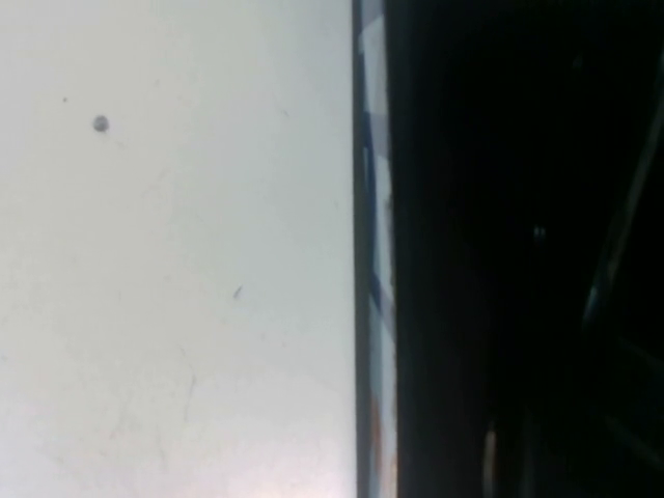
3D dist the point at (233,221) to the point at (128,372) (centimeters): 4.4
the point at (319,133) distance from the point at (88,440) (centimeters): 9.1
estimated depth of the point at (363,42) (centimeters): 13.4
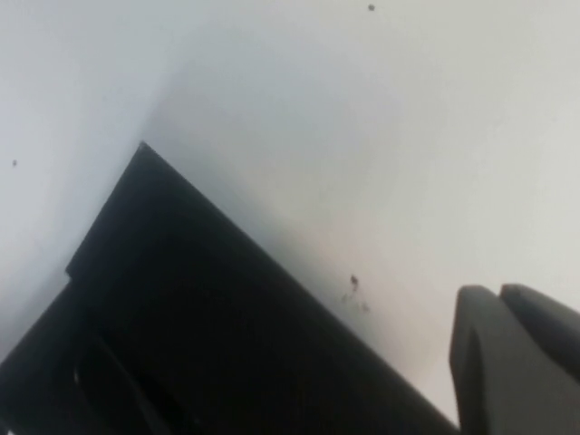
3D dist the point at (409,210) to the point at (205,35) (centimeters): 15.1
the point at (61,188) distance from the point at (407,140) (centimeters): 19.9
estimated depth of the point at (517,207) (centimeters): 25.1
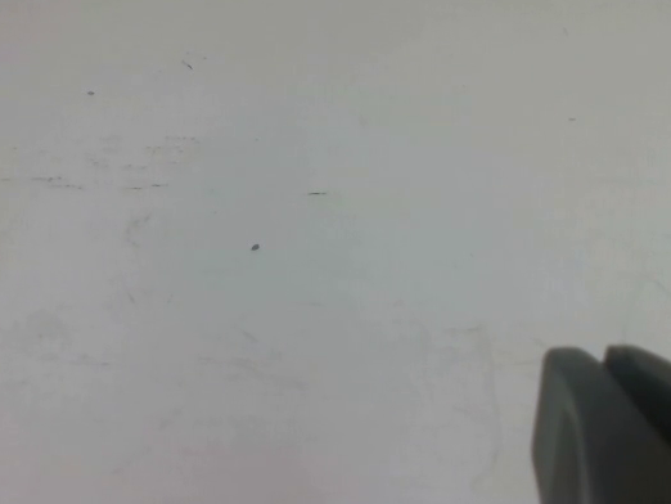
3D dist the point at (244,372) to the point at (8,108) (centimeters): 19.1
the point at (207,422) distance from the point at (35,315) (centimeters): 8.5
estimated depth of the point at (365,54) (centimeters): 41.5
